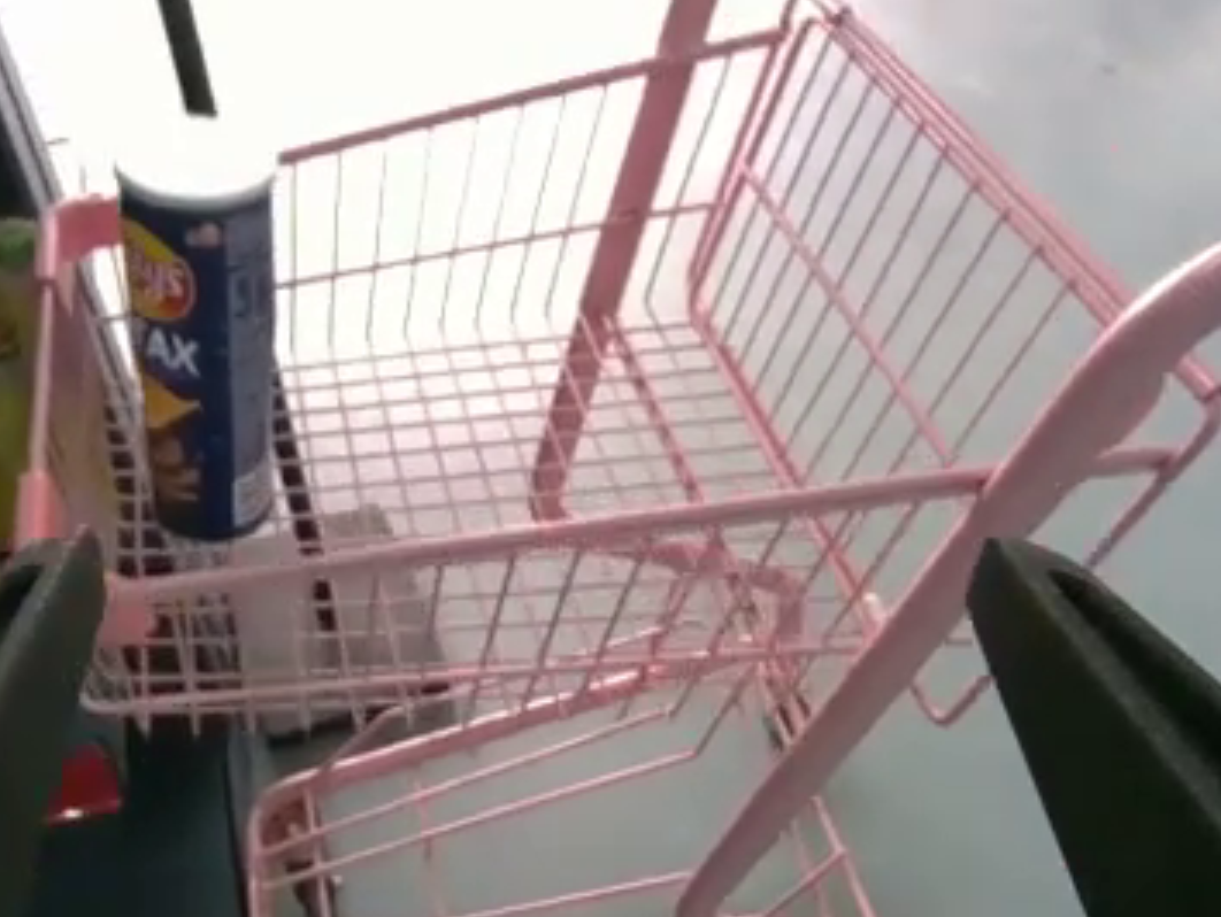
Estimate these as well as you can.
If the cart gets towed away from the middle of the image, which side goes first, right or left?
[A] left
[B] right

[B] right

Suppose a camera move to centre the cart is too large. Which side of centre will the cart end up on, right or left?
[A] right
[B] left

[B] left

